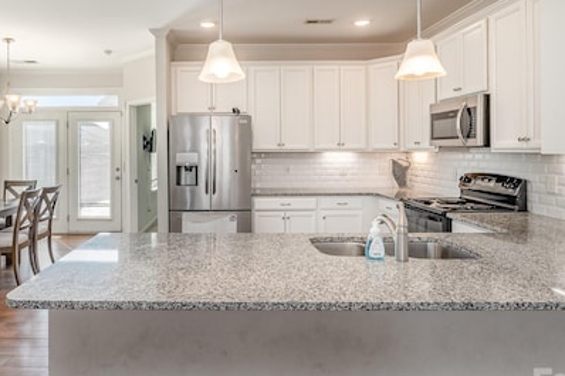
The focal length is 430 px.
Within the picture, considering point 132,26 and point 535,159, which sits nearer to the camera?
point 535,159

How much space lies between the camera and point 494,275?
1593mm

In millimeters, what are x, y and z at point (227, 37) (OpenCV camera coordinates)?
(-625, -1694, 4609)

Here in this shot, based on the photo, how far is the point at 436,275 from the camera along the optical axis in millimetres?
1552

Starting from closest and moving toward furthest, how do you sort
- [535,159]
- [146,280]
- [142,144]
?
[146,280]
[535,159]
[142,144]

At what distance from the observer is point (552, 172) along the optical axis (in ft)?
9.98

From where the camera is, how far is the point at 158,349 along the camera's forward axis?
5.18 ft

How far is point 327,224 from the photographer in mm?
4534

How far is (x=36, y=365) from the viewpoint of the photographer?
2.55 metres

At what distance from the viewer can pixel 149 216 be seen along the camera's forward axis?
6507 mm

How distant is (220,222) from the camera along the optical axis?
4.30 meters

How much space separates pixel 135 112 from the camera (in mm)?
5773

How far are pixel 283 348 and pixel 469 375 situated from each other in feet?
2.23

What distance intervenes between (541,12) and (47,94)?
6.23 meters

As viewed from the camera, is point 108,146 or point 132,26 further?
point 108,146

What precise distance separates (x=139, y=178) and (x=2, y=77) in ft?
8.94

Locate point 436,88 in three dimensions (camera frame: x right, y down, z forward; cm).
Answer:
(132, -89, 388)

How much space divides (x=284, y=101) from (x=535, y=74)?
2.48 meters

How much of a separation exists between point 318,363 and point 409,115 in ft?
10.8

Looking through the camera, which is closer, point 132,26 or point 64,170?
point 132,26

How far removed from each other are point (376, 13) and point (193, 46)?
2.07 meters

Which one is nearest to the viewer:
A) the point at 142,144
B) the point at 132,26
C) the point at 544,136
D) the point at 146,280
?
the point at 146,280

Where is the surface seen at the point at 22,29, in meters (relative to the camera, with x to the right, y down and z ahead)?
(-2.72, -1.65, 3.99)
